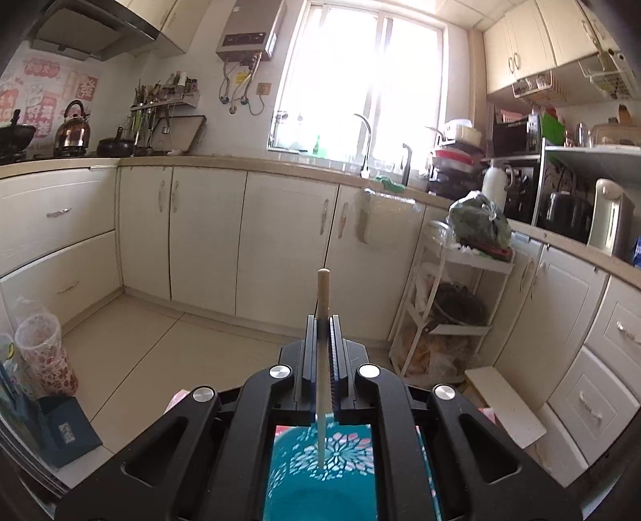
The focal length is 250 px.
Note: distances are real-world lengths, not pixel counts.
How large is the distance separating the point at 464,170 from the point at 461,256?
2.087ft

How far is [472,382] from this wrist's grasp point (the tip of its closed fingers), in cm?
77.8

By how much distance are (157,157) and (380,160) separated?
128.4 centimetres

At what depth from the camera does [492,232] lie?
2.200 ft

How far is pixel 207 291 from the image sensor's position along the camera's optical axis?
3.540ft

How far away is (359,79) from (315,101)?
1.141ft

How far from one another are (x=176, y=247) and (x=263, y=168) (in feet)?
1.797

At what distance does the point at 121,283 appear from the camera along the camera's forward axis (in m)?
1.075

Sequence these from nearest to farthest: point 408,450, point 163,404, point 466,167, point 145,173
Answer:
point 408,450 → point 163,404 → point 145,173 → point 466,167

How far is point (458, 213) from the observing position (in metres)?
0.750

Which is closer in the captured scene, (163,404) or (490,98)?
(163,404)

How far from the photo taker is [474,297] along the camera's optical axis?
0.940 meters

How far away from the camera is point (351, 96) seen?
1336 mm

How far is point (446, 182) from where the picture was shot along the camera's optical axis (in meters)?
1.218

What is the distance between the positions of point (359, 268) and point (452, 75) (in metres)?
1.536

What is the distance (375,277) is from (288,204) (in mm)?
467

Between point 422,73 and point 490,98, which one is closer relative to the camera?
point 490,98

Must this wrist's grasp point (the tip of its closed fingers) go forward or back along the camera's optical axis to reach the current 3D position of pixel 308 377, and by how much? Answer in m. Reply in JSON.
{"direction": "back", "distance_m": 0.056}

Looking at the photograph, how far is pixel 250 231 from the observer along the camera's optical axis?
98.4cm

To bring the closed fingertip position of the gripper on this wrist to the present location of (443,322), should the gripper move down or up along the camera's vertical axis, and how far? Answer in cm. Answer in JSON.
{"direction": "down", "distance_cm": 19.5}

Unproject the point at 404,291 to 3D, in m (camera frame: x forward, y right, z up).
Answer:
(1.035, 0.378, -0.136)

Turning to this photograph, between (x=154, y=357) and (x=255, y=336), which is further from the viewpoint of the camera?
(x=255, y=336)

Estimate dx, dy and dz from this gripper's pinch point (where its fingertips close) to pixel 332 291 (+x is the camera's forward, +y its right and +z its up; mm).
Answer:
(916, 61, -98)

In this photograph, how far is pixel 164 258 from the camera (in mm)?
1032

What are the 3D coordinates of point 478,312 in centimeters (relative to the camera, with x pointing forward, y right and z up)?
(86.5, 67.2, -22.1)

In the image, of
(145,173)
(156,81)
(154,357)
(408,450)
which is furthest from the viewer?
(156,81)

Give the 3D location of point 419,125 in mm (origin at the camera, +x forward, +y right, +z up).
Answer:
(1360, 666, 890)
